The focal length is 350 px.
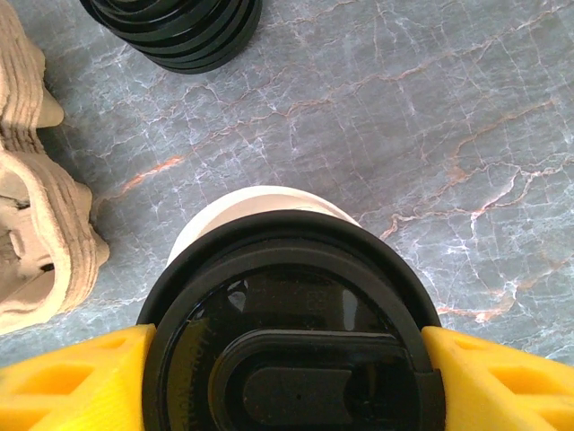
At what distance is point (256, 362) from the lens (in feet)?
0.266

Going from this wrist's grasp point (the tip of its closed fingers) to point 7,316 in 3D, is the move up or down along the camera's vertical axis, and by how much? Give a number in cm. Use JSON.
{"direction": "down", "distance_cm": 2.6}

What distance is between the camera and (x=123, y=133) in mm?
256

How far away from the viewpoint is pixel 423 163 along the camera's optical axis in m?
0.222

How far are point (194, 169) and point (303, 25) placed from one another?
0.122 m

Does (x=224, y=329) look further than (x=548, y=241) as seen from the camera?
No

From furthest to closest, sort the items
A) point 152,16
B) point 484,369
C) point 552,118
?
point 552,118
point 152,16
point 484,369

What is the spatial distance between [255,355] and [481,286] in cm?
19.1

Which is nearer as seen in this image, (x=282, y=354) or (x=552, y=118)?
(x=282, y=354)

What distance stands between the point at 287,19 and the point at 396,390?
0.227 meters

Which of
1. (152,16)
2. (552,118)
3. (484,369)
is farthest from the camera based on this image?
(552,118)

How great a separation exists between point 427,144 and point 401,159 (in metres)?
0.018

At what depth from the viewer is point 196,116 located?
0.806ft

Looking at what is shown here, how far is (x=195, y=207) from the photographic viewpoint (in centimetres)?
25.1

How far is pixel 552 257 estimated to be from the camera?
21.3cm

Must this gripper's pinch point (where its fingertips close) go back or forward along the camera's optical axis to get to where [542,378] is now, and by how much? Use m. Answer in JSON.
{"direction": "back", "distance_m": 0.025}

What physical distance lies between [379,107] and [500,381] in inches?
7.35

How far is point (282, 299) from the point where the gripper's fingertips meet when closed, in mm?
17

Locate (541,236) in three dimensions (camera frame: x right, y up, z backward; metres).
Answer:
(0.154, -0.015, -0.213)

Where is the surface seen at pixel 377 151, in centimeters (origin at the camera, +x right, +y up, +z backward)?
(5.6, 4.0, -22.6)

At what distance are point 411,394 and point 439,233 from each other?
162 millimetres

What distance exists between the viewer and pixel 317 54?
228mm

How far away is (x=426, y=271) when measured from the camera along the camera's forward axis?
0.226 m

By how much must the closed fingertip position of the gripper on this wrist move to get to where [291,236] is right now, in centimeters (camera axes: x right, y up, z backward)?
(0.0, 2.9, -0.4)

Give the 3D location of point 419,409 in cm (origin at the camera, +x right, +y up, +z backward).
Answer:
(2.9, -4.4, -7.8)

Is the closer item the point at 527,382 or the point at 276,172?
the point at 527,382

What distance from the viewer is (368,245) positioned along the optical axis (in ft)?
0.320
